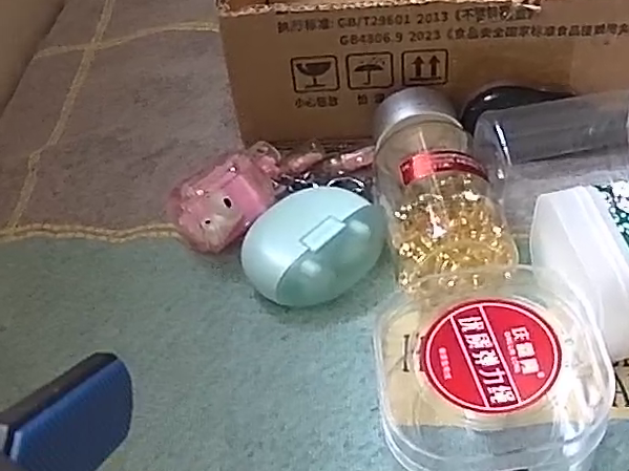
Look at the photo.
Sliding the pink toy at x=219, y=202 away from the red label at x=495, y=397? Push it right or left, as the camera sees it? -> left
If a spotlight sweeping sideways lit the pink toy at x=219, y=202 first and then the red label at x=495, y=397, which way was it moving, left or right? -> right
